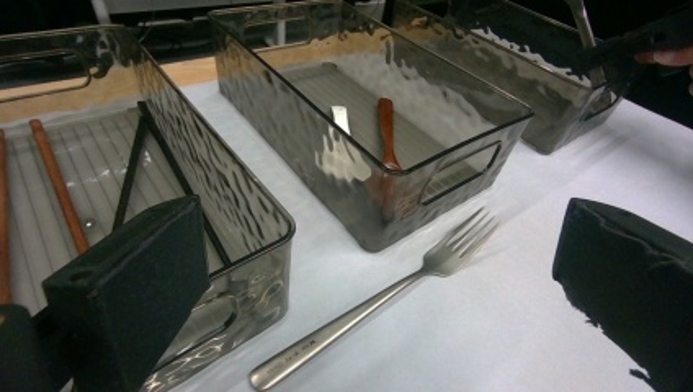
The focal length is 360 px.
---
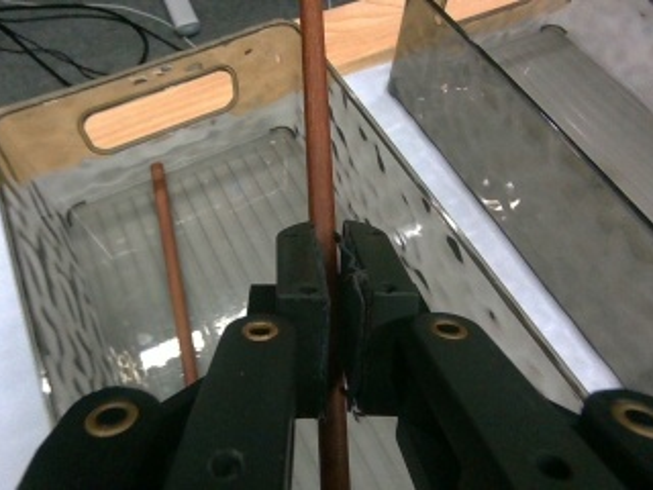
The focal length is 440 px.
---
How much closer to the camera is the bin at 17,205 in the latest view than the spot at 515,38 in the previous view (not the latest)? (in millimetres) 311
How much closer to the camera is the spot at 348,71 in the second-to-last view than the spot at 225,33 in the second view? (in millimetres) 827
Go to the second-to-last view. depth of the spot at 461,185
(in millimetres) 267
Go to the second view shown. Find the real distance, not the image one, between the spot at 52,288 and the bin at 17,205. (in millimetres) 40
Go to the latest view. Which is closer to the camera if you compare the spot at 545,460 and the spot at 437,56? spot at 545,460
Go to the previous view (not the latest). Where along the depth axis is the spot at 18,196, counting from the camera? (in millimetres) 243
